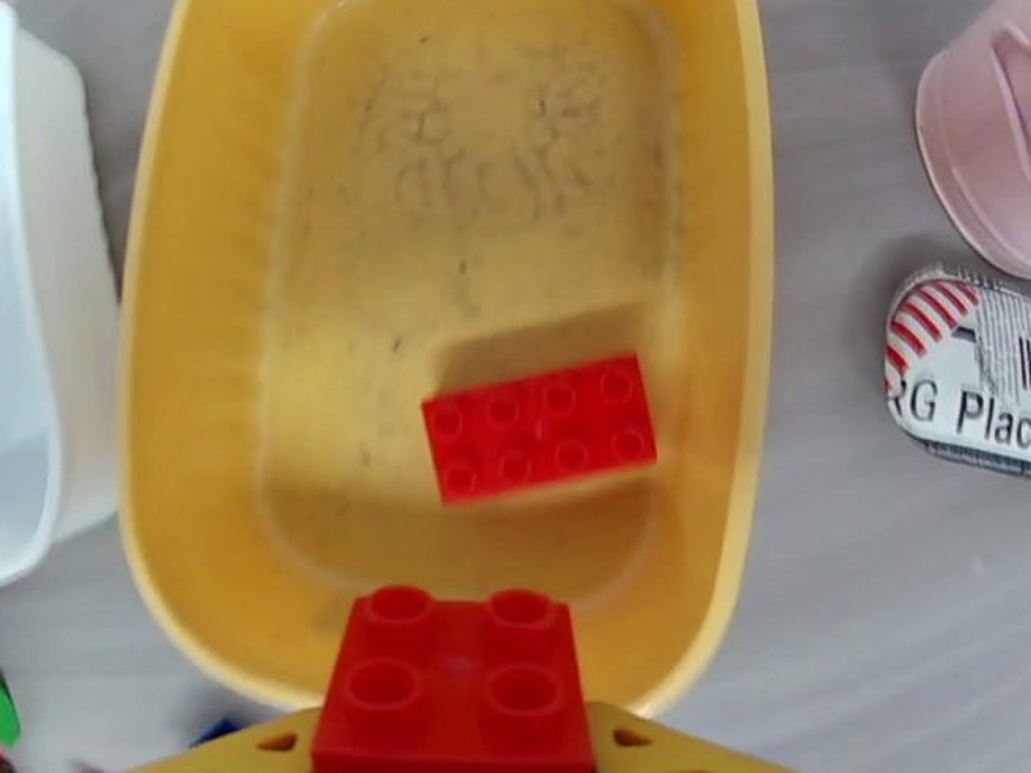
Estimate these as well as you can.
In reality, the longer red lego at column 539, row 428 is 0.029 meters wide.
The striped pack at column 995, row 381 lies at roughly 0.143 meters from the camera.
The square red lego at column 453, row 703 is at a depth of 0.071 meters.
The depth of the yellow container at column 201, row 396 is 0.193 meters.
